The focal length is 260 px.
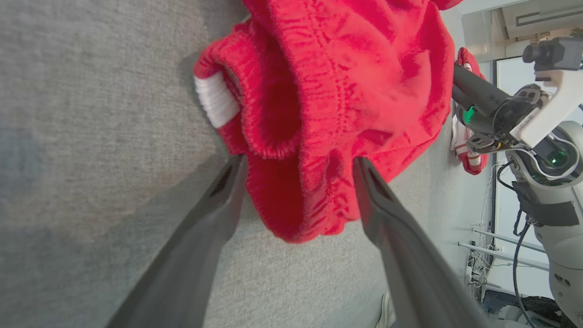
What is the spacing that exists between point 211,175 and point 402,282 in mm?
76

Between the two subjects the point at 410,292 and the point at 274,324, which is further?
the point at 274,324

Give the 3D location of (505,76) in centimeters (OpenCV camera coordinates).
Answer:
(257.1, -104.3, 300.0)

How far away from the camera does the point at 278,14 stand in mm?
84

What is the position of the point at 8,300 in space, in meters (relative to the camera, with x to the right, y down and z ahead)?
(-0.077, 0.038, 0.066)

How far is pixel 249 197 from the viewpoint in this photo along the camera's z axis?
4.69 inches

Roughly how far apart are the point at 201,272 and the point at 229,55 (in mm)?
64

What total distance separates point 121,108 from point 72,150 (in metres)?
0.018

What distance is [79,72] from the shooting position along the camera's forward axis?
7.0cm

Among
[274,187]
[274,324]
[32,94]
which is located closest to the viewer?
[32,94]

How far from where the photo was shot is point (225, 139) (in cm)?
10.6

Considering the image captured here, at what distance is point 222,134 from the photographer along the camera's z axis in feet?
0.344

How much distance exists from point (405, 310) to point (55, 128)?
10.4 cm

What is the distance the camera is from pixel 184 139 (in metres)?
0.095

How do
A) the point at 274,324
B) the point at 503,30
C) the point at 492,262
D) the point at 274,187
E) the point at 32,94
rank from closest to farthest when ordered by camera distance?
the point at 32,94, the point at 274,187, the point at 274,324, the point at 492,262, the point at 503,30

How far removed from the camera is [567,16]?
2926 millimetres

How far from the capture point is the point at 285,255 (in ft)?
0.478

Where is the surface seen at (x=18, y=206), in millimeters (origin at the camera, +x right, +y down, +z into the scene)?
(-72, 12, 65)

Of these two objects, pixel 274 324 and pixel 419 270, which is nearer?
pixel 419 270

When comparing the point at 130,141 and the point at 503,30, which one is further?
the point at 503,30

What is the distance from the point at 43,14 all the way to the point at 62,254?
2.65 inches

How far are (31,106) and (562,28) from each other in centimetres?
498.3

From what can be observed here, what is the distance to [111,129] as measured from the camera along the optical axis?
3.07 inches
